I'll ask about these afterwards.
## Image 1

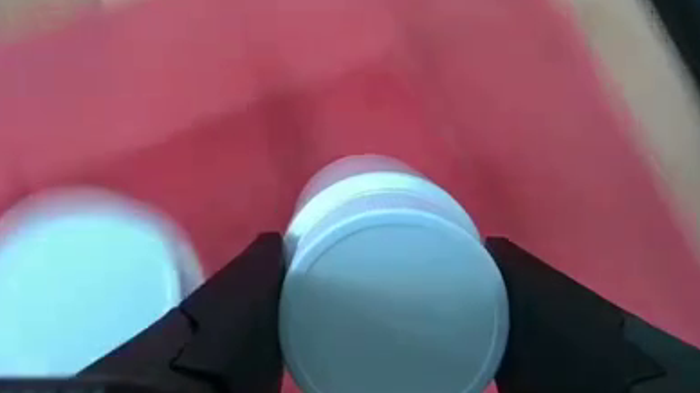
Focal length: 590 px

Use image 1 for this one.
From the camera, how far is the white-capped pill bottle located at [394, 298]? 9.1 cm
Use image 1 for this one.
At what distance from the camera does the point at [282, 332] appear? 9.0 cm
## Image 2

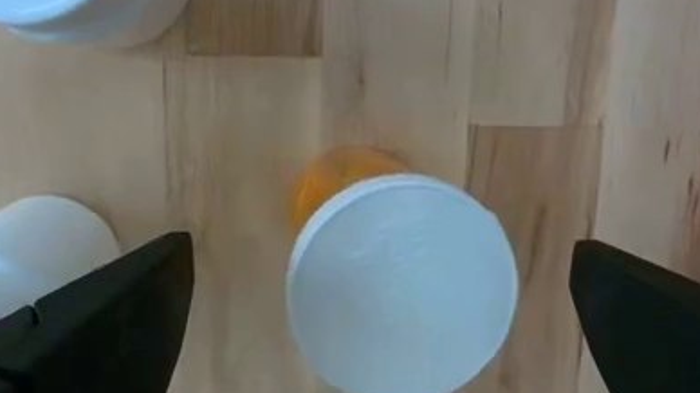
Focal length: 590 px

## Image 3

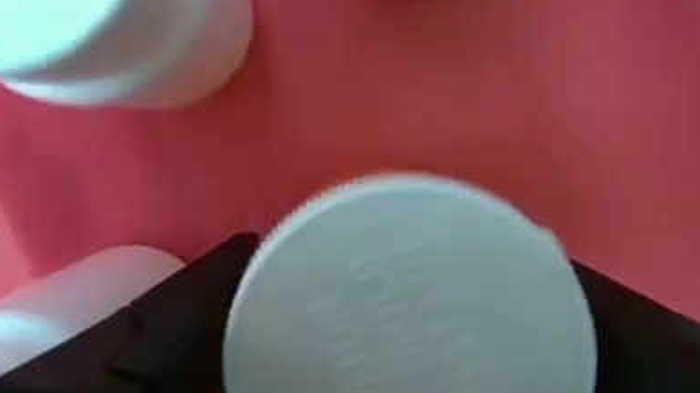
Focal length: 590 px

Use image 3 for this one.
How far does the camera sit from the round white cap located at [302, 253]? 7.1 cm
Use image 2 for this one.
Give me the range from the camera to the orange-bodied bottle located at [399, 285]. 11.1 cm
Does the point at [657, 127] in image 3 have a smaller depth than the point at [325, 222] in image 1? no
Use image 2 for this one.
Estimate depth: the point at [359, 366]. 11.4 cm
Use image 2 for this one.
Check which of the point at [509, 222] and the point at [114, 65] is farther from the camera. the point at [509, 222]
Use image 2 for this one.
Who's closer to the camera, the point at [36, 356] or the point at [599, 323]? the point at [36, 356]
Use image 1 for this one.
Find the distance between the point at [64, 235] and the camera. 10.2 cm
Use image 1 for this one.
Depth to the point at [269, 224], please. 17.9 cm
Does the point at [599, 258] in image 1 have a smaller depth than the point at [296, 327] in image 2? no
